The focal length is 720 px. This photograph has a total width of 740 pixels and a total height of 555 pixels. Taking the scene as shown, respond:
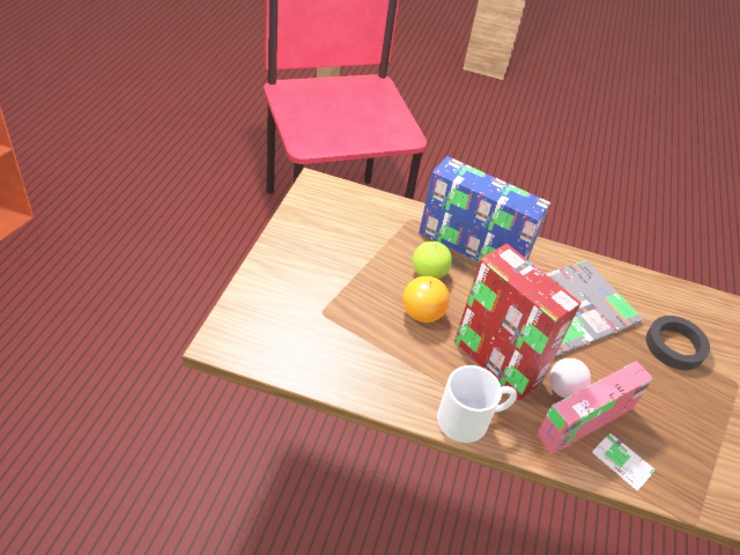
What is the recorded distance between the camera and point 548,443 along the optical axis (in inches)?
43.65

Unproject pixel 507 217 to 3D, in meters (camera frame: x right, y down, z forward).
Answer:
(0.248, -0.108, 1.290)

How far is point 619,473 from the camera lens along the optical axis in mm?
1101

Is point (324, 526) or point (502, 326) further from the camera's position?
point (324, 526)

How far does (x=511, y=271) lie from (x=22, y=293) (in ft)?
5.607

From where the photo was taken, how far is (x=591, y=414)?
3.527 feet

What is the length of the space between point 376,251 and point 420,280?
169 millimetres

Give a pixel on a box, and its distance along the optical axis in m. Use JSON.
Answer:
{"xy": [515, 319], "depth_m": 1.095}

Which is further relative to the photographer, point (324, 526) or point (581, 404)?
point (324, 526)

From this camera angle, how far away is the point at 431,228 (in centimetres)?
140.3

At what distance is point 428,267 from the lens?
1300 mm

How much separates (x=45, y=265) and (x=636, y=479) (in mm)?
1915

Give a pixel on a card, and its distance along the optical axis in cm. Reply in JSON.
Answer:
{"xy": [623, 461], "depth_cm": 111.7}

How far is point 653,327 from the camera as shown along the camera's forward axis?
4.235 ft

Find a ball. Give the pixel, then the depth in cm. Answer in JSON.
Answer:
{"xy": [569, 377], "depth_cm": 114.6}

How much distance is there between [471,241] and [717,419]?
1.732 ft

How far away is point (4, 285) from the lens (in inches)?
88.03

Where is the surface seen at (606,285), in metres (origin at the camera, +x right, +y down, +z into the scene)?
(0.457, 0.014, 1.374)

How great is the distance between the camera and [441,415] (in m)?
1.111

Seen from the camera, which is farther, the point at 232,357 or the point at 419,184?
the point at 419,184
